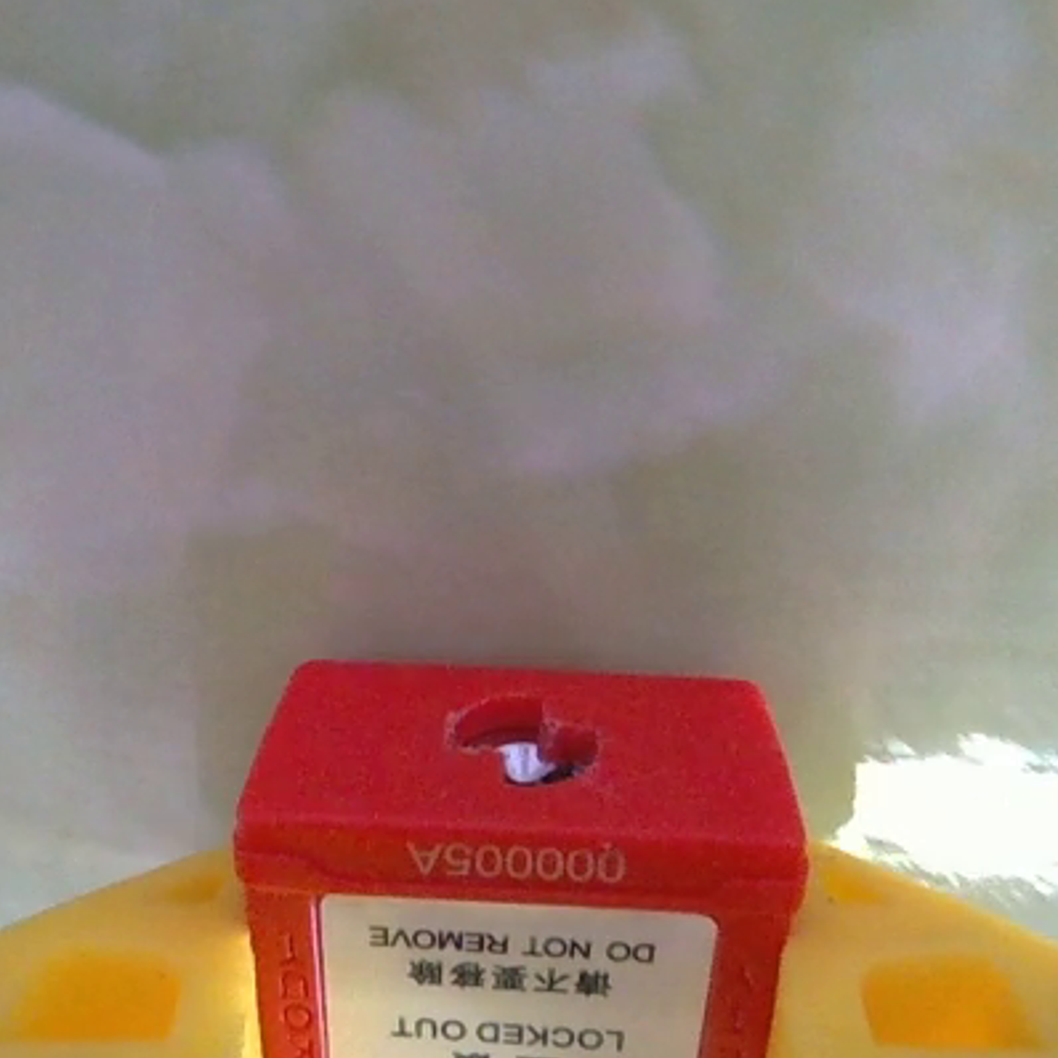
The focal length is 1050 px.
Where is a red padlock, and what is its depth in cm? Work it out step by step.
Location: (527, 881)
Edges: (248, 905), (798, 905)
Size in pixels = 798 - 248 = 550 px
Physical size ≈ 3.7 cm
Distance from the camera = focal length × physical size / size in pixels = 1050 × 3.7 / 550 = 7.1 cm
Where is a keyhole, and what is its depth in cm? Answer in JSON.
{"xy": [543, 750], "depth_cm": 7.8}
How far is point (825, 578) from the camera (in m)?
0.087
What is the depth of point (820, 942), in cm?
7.2
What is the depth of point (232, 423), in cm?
8.4
